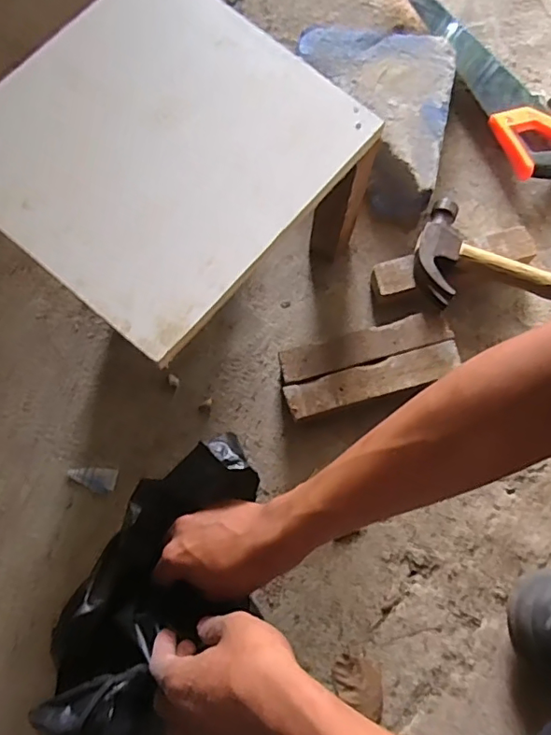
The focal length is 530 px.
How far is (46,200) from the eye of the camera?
0.459 meters

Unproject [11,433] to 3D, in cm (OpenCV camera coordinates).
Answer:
(-29.5, 7.6, 61.8)

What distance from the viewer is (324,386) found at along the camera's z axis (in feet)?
1.912

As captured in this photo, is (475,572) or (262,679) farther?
(475,572)

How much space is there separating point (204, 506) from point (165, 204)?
25.8 centimetres

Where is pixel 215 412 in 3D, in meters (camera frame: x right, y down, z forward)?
(-0.068, 0.053, 0.617)

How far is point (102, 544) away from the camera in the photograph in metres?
0.578

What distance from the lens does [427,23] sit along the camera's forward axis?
76.2 cm

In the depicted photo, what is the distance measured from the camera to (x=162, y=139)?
48.4 centimetres

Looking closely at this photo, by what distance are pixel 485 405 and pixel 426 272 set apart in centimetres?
33.3

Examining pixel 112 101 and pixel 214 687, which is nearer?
pixel 214 687

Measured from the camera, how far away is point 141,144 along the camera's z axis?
481mm

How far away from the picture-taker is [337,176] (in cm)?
47.3

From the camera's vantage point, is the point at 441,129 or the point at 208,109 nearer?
the point at 208,109

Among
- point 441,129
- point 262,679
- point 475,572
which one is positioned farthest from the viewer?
point 441,129

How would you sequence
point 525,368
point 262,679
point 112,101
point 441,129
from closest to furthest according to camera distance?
point 525,368, point 262,679, point 112,101, point 441,129

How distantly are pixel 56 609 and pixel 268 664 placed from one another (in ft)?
1.104

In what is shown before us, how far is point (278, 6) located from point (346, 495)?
0.771 metres

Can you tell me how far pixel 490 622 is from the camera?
54.1 centimetres

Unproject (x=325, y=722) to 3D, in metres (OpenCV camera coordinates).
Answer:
(0.028, 0.197, 0.289)

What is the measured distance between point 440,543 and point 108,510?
0.364m

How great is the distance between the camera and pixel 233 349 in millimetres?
645

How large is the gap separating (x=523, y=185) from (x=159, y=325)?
1.753ft
